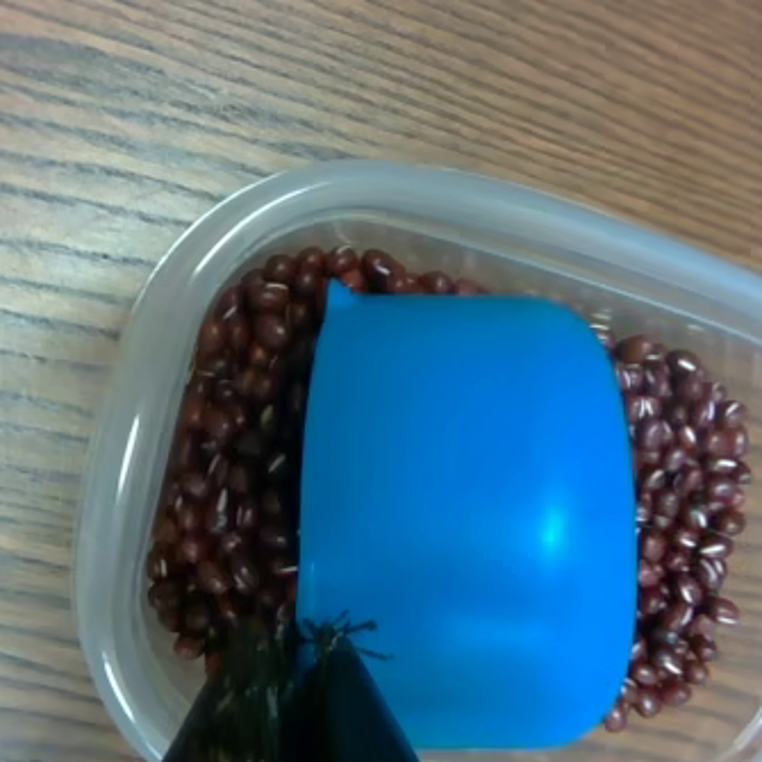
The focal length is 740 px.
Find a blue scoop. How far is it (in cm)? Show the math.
Location: (467, 549)
Endpoints: (300, 514), (632, 522)
Size in pixels = sqrt((632 - 300)^2 + (522 - 514)^2) = 332 px
True size: about 5.0 cm
Depth = focal length * true size / size in pixels = 740 * 5.0 / 332 = 11.1 cm
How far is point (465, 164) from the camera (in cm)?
19.8
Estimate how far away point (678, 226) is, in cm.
21.6
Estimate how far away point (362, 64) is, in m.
0.190
